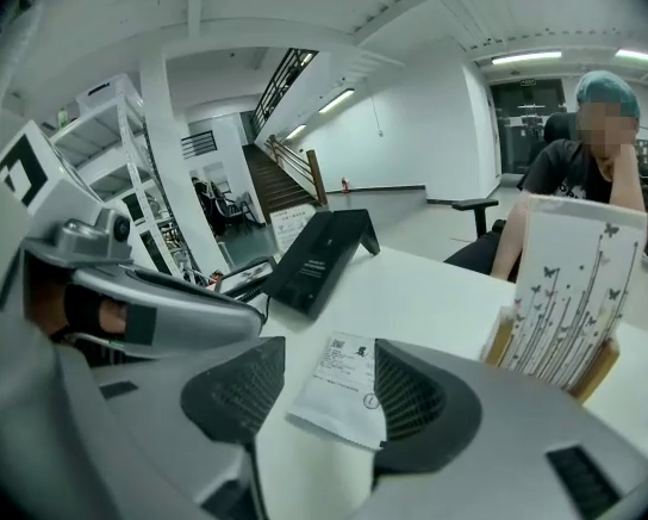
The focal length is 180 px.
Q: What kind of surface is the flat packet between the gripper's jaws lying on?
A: It is lying on a plain white tabletop.
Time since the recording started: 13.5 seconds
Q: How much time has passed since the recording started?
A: 13.5 seconds have passed since the recording started.
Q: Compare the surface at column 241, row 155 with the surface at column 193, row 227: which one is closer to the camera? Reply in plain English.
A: The nearer to the camera, of the surface at column 241, row 155 and the surface at column 193, row 227, is the surface at column 193, row 227.
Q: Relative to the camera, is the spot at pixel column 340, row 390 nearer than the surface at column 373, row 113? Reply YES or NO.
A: YES.
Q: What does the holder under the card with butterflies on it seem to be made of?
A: Light brown wood
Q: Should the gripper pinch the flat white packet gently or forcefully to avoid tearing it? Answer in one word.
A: Gently
